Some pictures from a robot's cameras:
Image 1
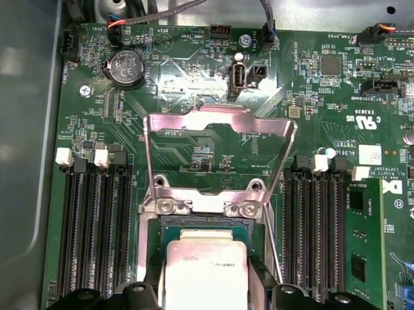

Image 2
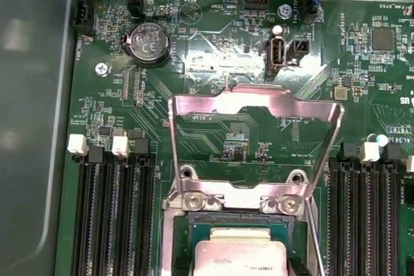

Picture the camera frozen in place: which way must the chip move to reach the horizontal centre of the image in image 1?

left

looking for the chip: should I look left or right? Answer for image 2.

right

